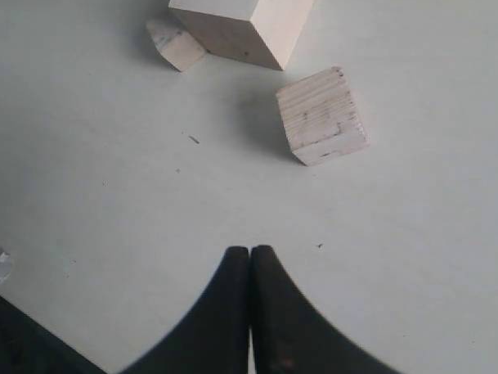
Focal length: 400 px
<question>can u tell if the small cube at column 323, row 127 is left or right of gripper
A. right
B. left</question>
<answer>A. right</answer>
<question>would 0.35 m of forward travel leave the gripper short of the small cube at column 323, row 127
A. No
B. Yes</question>
<answer>A. No</answer>
